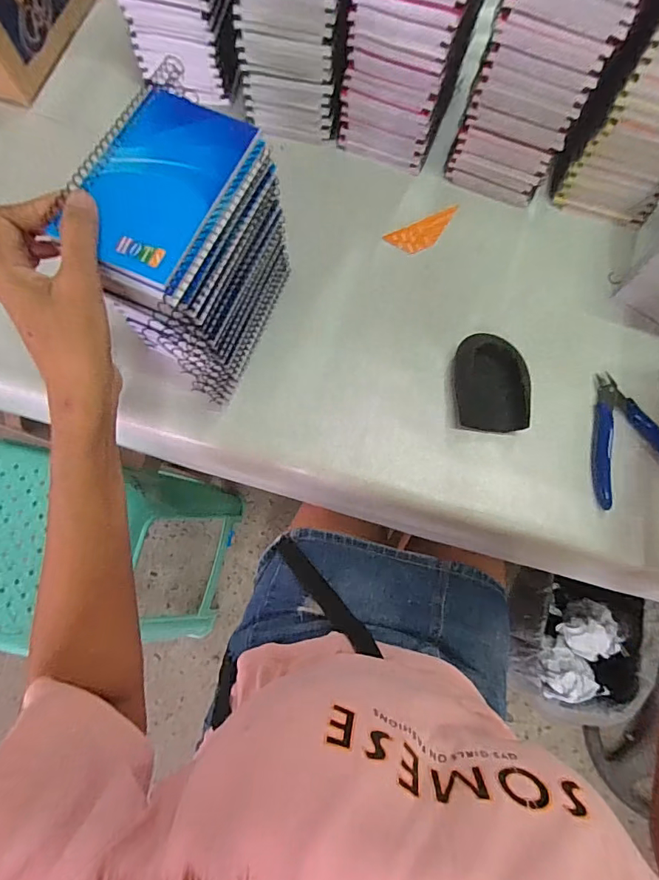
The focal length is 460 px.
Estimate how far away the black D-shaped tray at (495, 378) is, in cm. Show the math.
Edges: (490, 334), (490, 433)
Actual size: about 9.0 cm
Apparent size = 433 - 334 = 99 px
Depth = focal length * actual size / apparent size = 460 * 9.0 / 99 = 41.8 cm
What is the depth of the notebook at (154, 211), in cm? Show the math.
Edges: (217, 112), (110, 290)
Actual size: about 13.3 cm
Apparent size = sqrt((217 - 110)^2 + (290 - 112)^2) = 208 px
Depth = focal length * actual size / apparent size = 460 * 13.3 / 208 = 29.4 cm
